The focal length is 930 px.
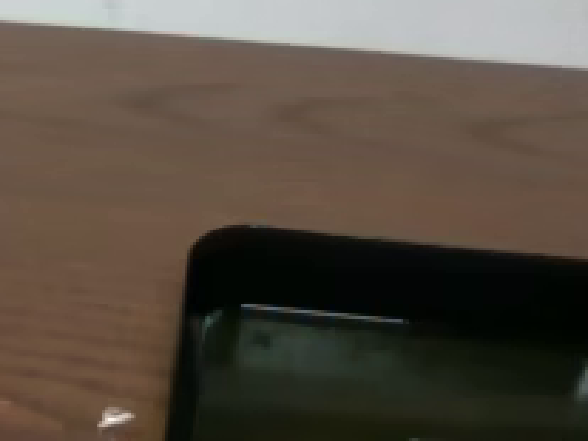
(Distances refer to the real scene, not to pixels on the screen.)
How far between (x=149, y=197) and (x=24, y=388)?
0.450 ft

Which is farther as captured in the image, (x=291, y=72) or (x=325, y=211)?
(x=291, y=72)

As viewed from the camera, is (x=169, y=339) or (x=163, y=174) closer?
(x=169, y=339)

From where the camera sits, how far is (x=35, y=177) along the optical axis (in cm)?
44.0

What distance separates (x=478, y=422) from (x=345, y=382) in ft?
0.16

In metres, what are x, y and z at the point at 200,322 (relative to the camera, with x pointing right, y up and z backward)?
(-0.037, -0.039, -0.358)

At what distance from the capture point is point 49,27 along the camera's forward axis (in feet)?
1.93

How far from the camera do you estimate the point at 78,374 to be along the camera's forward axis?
33.3 cm

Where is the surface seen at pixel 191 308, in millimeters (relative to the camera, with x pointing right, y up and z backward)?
(-40, -33, -349)

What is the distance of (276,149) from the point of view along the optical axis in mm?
491

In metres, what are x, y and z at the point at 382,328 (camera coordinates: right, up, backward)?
(0.033, -0.042, -0.372)

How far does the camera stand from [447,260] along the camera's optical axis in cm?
36.2

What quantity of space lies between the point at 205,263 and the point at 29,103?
0.661 ft

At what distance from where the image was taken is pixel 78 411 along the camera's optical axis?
0.32 meters

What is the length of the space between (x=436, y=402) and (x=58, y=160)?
0.739 feet

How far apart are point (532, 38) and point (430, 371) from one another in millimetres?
330

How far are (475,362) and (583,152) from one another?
213mm

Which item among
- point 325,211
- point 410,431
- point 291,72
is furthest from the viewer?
point 291,72

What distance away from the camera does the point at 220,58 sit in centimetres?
58.1

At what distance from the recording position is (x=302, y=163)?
1.584 ft

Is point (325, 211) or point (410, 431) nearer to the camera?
point (410, 431)

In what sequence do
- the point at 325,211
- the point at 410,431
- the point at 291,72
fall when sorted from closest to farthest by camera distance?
the point at 410,431 < the point at 325,211 < the point at 291,72

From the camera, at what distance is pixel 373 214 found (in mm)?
449
